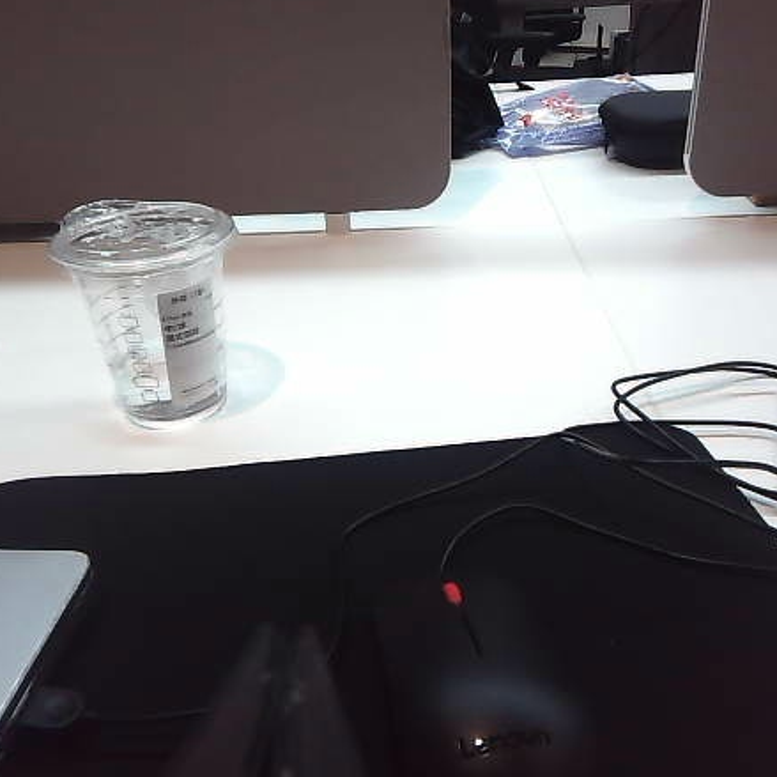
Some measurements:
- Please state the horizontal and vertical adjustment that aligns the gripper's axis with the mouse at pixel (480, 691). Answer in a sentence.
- Move 4.2 cm to the right and 13.5 cm down.
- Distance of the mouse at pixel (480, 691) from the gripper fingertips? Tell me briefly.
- Around 17.0 cm, I'd say.
